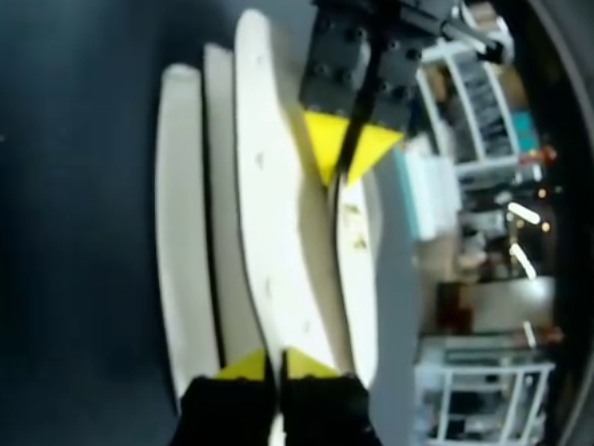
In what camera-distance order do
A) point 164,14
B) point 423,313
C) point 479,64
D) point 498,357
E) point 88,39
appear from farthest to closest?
point 423,313 → point 498,357 → point 479,64 → point 164,14 → point 88,39

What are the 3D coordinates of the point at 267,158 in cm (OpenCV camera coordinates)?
(-1.2, -2.8, 12.1)

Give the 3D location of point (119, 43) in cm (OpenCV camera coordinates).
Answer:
(-9.2, -10.0, 10.8)

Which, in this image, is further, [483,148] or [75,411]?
[483,148]

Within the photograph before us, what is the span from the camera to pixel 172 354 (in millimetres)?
111

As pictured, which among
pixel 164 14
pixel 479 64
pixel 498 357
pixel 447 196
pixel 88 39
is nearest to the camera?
pixel 88 39

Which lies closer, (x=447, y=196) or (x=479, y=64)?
(x=447, y=196)

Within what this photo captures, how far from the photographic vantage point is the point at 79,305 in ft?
0.277

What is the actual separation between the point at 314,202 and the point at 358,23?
0.091m

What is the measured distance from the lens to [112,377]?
8.8 cm

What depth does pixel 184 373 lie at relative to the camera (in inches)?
4.42

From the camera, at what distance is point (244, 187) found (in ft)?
0.350

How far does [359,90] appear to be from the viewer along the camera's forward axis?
0.127 metres

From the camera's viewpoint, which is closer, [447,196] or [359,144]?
[359,144]

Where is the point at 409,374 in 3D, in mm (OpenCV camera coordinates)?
(208, 268, 433)

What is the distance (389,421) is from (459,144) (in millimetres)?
2754

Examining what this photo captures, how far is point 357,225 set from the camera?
17.0 centimetres

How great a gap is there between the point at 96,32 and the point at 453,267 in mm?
4411

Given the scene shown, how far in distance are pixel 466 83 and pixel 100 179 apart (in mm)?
2973

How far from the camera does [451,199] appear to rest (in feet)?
4.939

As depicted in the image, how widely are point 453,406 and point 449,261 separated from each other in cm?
202.0

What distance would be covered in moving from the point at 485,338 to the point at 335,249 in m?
3.231

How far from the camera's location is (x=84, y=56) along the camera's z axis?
9.3 centimetres
